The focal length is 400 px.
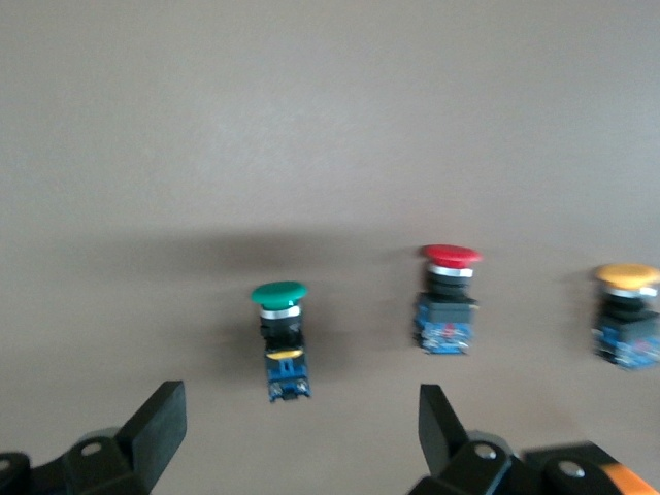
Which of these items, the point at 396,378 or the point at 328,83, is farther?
the point at 396,378

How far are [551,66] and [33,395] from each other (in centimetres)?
45.4

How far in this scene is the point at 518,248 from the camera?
0.318 m

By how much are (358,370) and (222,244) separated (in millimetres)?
144

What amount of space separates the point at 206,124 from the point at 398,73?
141 millimetres

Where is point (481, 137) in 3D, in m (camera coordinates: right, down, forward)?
(0.112, -0.084, 0.301)

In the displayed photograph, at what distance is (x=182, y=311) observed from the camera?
29.2 centimetres

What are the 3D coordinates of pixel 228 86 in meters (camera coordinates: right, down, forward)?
(-0.072, -0.112, 0.273)

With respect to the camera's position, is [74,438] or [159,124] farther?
[74,438]

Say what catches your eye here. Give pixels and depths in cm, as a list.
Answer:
- green button (281, 336): 27.7 cm

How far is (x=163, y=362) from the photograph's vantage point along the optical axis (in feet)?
0.969

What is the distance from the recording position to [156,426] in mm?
125

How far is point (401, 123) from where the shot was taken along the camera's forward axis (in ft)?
0.957

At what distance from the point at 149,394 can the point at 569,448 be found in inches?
14.15

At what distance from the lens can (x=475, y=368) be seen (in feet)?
1.081

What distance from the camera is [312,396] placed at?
315 mm

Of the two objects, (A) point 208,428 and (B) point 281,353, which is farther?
(A) point 208,428

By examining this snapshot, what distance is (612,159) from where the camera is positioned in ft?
1.043
